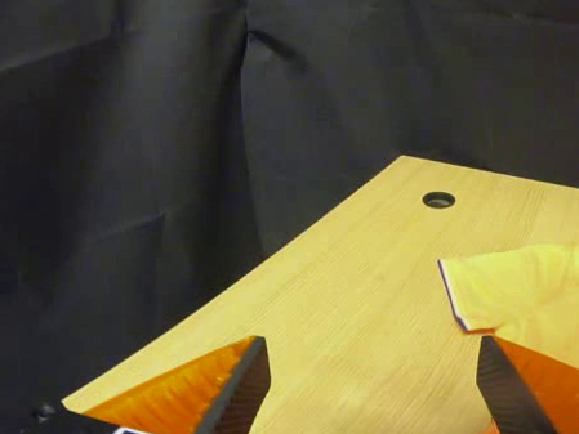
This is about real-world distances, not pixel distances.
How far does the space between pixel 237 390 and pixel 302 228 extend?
817 mm

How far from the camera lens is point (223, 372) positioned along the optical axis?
0.425 feet

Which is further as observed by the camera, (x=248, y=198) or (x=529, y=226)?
(x=248, y=198)

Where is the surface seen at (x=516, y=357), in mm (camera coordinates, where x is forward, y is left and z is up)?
(122, -76, -59)

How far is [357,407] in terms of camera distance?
34.7cm

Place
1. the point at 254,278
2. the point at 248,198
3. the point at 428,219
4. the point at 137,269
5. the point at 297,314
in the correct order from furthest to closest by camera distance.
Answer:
1. the point at 248,198
2. the point at 137,269
3. the point at 428,219
4. the point at 254,278
5. the point at 297,314

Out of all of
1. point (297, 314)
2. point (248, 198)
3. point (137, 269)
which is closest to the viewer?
point (297, 314)

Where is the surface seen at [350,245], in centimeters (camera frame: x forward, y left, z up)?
(59.0, -8.6, -4.7)

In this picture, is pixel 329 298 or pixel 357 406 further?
pixel 329 298

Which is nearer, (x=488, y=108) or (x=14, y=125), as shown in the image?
(x=14, y=125)

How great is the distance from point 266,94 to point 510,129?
0.49 m

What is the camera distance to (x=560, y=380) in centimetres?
10.0

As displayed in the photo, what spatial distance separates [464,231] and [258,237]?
508mm

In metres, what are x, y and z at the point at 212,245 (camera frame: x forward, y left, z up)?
(0.870, 0.166, -0.070)

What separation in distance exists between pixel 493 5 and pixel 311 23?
0.35 meters

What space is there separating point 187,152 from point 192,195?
9.6 cm

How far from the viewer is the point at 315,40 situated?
0.73 meters

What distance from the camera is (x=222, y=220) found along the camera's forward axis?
0.87m

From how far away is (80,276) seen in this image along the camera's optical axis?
0.69 m

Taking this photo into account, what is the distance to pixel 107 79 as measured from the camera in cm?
62.0

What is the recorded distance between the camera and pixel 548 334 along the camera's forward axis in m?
0.37

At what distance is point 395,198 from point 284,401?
45.2cm

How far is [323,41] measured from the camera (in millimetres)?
723
